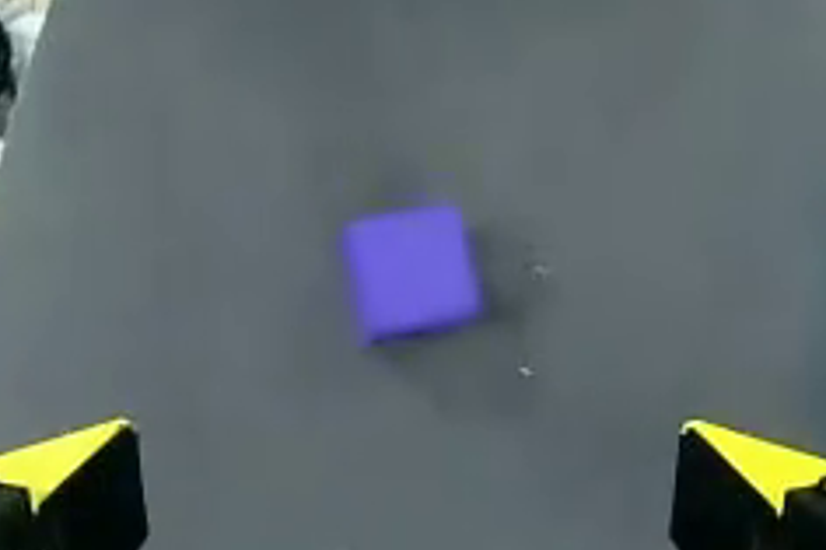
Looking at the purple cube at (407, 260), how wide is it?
about 3.2 cm
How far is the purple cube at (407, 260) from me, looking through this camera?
about 19.0 cm
